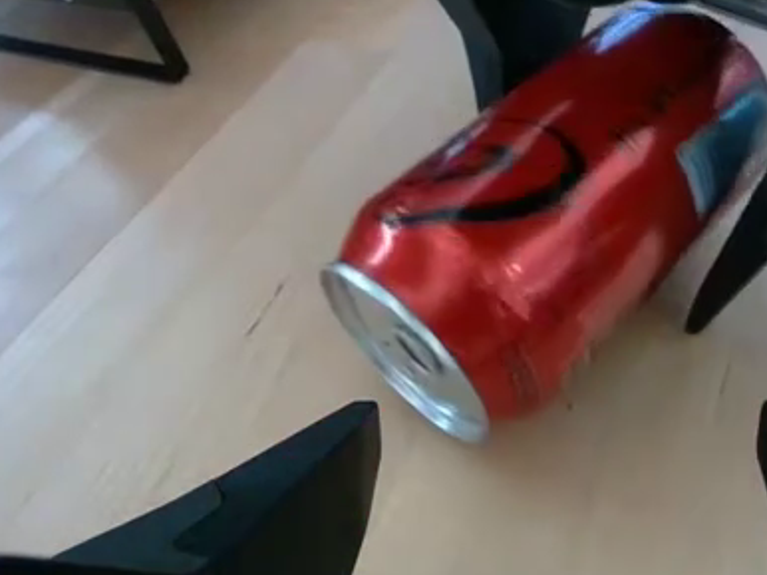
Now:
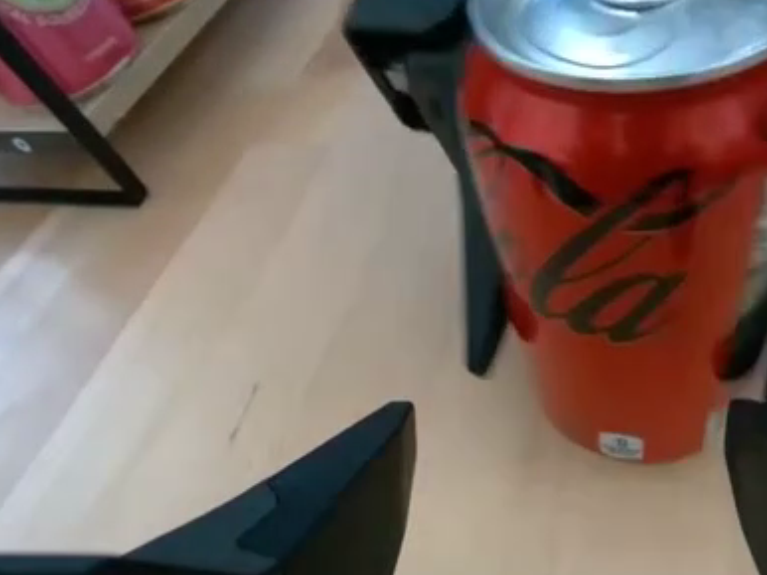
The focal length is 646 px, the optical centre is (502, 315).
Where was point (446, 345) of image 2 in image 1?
hidden
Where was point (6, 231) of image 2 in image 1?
[29, 88]
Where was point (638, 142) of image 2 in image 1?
moved
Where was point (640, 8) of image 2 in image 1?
out of view
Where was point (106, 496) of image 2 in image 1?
[105, 371]
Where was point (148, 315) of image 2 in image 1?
[172, 195]
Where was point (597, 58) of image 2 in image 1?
moved
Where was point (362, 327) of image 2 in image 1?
hidden
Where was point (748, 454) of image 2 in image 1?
on the gripper
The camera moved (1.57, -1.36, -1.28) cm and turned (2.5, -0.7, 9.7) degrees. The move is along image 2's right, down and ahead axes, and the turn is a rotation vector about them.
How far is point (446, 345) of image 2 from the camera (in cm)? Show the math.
In image 1: hidden, so can't triangulate
Estimated depth ≈ 22.2 cm
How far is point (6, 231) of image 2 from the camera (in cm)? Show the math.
In image 1: (29, 88)
Lens distortion: too large to triangulate
Estimated depth ≈ 31.7 cm
